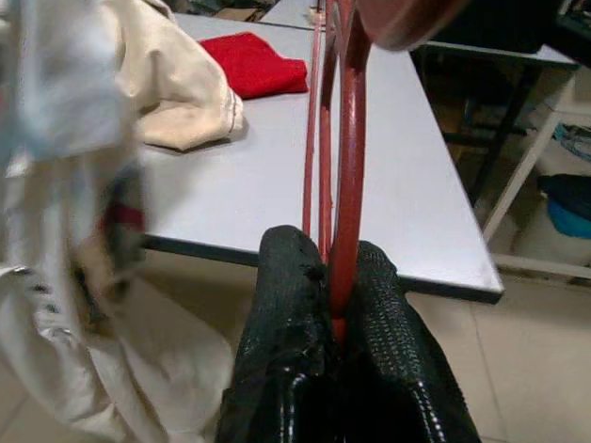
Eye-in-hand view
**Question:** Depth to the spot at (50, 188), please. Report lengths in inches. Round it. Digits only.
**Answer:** 9

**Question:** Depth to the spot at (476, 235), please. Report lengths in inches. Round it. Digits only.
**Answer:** 12

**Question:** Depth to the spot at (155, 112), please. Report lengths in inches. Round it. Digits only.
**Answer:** 15

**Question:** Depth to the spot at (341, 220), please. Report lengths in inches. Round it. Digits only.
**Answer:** 3

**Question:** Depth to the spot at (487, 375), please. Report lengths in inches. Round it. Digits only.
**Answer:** 40

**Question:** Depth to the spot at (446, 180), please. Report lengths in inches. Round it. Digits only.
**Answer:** 15

